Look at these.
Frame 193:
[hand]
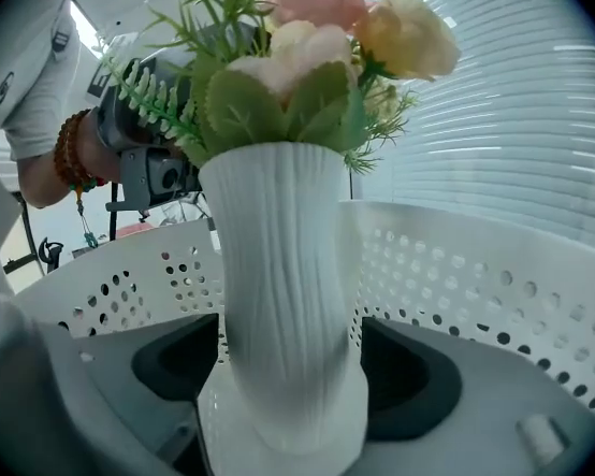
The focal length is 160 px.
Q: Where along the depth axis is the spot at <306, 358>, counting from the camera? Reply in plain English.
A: Around 6.1cm.
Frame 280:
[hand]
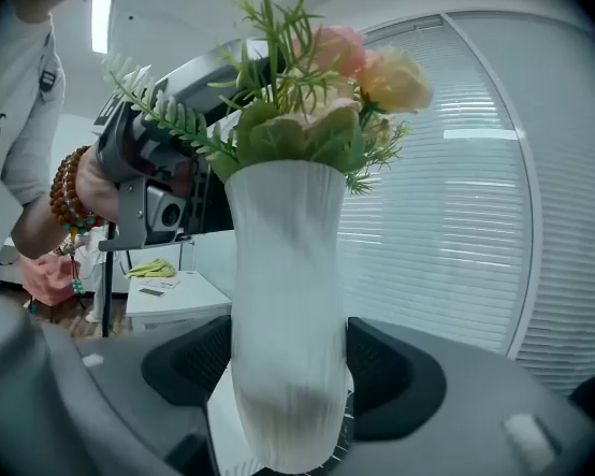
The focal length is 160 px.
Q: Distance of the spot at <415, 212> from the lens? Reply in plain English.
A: 46.0cm, roughly.
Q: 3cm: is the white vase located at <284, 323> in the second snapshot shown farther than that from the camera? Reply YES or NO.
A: YES
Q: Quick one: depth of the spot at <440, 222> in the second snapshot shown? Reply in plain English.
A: 40.5cm, roughly.
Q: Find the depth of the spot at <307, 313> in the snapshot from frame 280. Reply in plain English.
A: The camera is 6.9cm from the spot at <307, 313> in the snapshot from frame 280.
